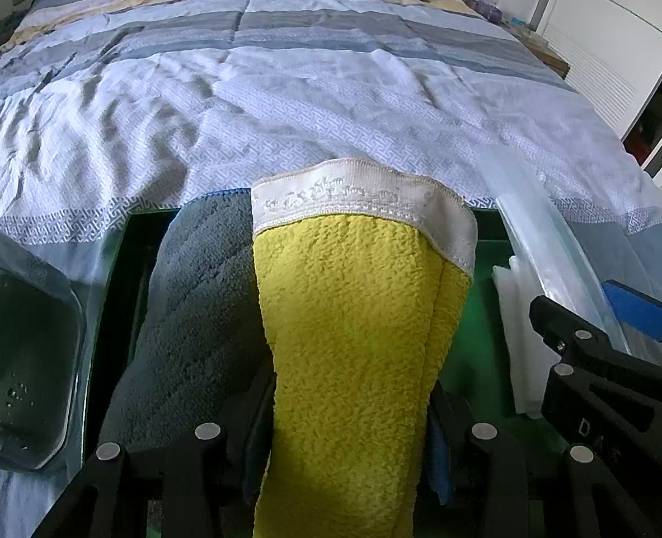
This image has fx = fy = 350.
The distance from the camera to the spot at pixel (391, 533) comes out to 0.074 metres.
Comparing how far the spot at pixel (487, 408) and the spot at pixel (289, 202) are from the camera, the nearer is the spot at pixel (289, 202).
From the look of it, the spot at pixel (118, 129) is 0.260 metres from the camera.
Seen from the camera, of the spot at pixel (610, 263) and the spot at pixel (383, 59) the further one is the spot at pixel (383, 59).
